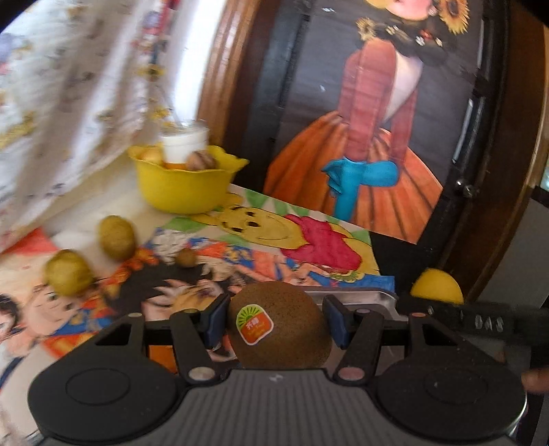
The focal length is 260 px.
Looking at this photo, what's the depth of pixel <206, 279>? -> 0.304 m
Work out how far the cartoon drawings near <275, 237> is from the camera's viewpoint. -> 0.446 m
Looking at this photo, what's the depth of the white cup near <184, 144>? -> 0.366 m
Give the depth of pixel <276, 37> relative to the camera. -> 0.583 m
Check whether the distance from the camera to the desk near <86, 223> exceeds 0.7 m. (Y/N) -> N
